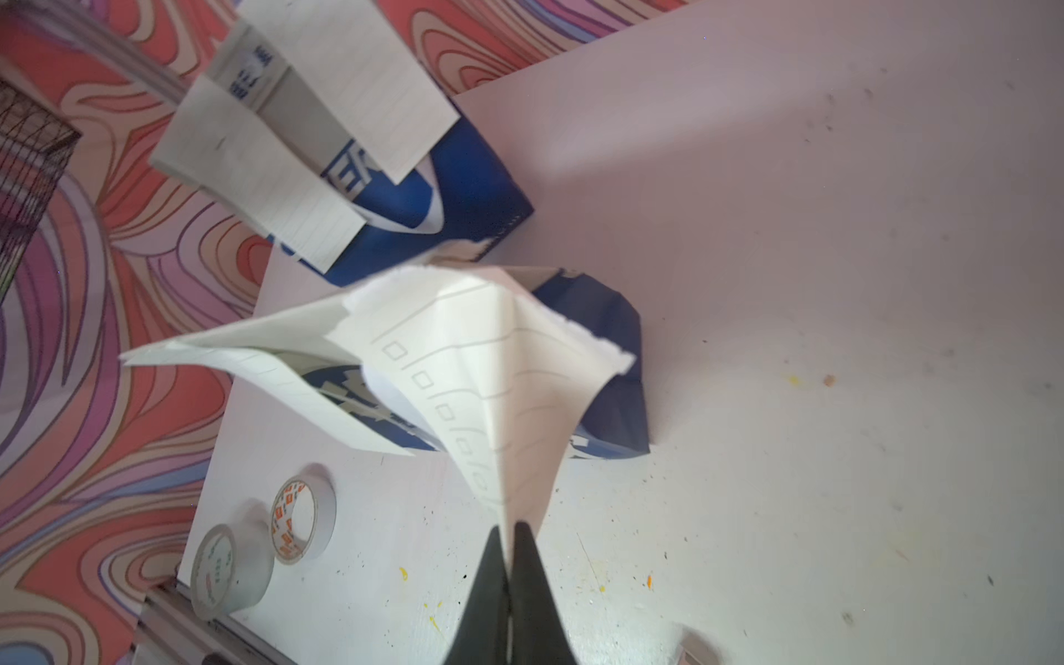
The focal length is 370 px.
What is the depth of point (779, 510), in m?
0.258
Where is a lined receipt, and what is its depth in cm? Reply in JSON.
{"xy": [219, 148], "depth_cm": 29.2}
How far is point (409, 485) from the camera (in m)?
0.411
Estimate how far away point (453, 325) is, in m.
0.089
